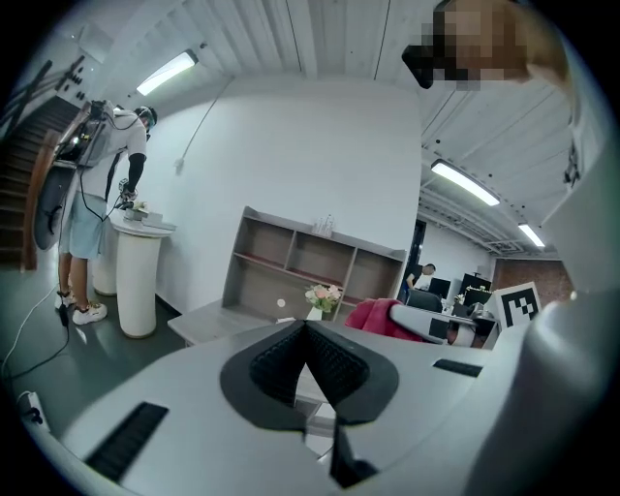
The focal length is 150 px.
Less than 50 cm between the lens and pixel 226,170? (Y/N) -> N
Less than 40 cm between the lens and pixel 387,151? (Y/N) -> N
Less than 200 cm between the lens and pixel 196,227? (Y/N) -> Y
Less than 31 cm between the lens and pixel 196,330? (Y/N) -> N
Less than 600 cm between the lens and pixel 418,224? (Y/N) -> Y
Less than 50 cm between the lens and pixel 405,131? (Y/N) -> N
